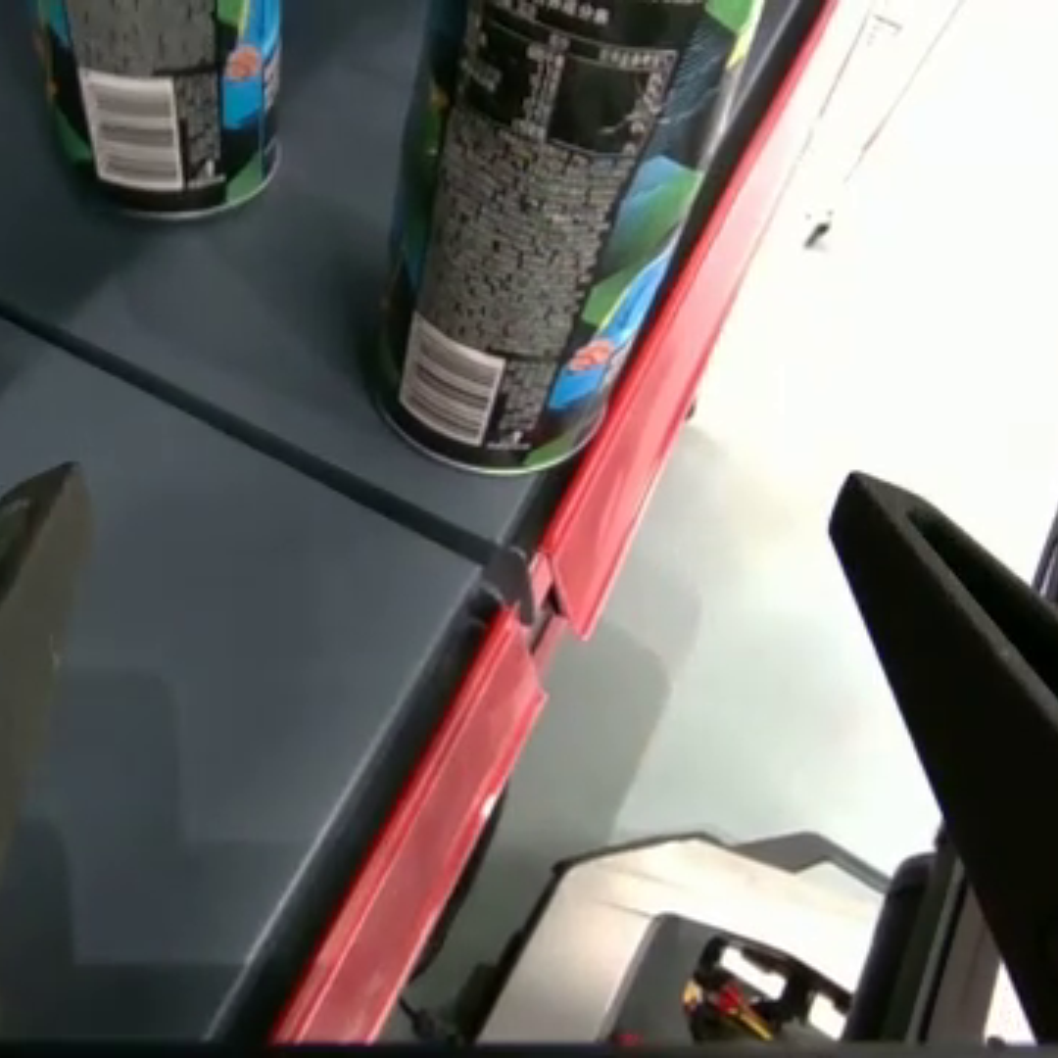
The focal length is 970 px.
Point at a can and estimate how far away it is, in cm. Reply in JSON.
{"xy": [568, 113], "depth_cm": 16.0}
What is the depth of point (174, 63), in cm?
24.4
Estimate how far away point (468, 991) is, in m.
0.961
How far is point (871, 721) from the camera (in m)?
1.102
